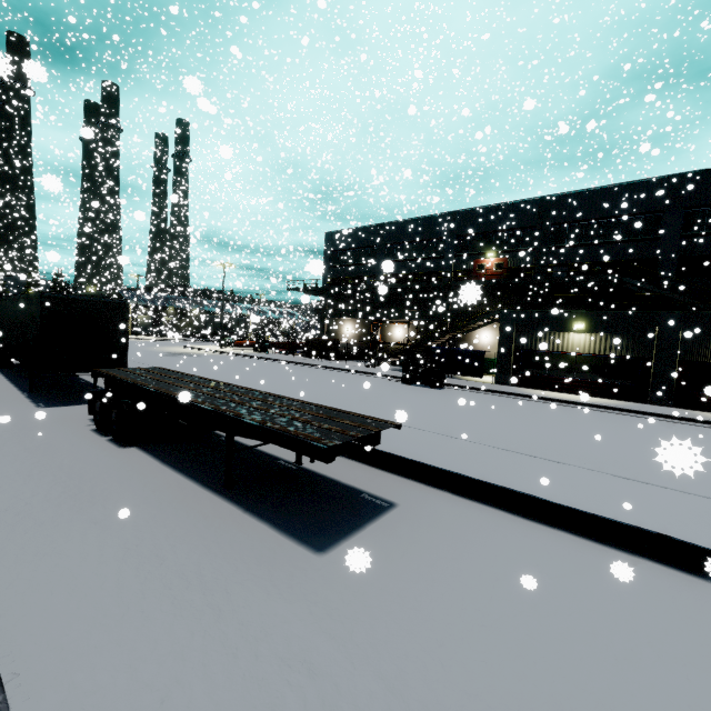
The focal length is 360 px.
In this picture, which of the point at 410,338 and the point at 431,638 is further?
the point at 410,338

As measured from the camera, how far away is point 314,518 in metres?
6.19

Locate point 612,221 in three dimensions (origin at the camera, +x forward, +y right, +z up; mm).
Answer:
(26578, 19228, 10008)

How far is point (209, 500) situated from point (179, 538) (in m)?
1.43

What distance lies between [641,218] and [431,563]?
30955mm

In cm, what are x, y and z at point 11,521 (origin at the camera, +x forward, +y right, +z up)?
(504, -488, -236)

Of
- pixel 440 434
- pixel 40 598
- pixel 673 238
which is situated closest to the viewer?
pixel 40 598

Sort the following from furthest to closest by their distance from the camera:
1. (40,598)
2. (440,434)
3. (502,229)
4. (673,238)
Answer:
(502,229)
(673,238)
(440,434)
(40,598)

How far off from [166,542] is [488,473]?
6.02 meters

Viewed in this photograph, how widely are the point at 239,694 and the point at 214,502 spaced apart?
3972 mm

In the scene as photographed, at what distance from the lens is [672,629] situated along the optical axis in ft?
13.8

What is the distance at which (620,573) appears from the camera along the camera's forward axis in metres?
3.30

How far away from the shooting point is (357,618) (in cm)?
405

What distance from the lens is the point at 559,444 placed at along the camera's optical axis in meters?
11.0

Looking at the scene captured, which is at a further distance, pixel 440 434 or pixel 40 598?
pixel 440 434

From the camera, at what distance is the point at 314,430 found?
593 cm

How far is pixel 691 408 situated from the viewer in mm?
18109

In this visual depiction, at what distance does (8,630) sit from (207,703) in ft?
6.86

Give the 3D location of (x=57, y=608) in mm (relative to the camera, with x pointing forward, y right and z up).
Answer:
(3562, -2989, -2533)

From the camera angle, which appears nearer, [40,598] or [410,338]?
[40,598]

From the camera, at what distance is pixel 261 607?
3.96m

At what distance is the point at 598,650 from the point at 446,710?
77.6 inches

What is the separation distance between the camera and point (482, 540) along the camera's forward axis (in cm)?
582
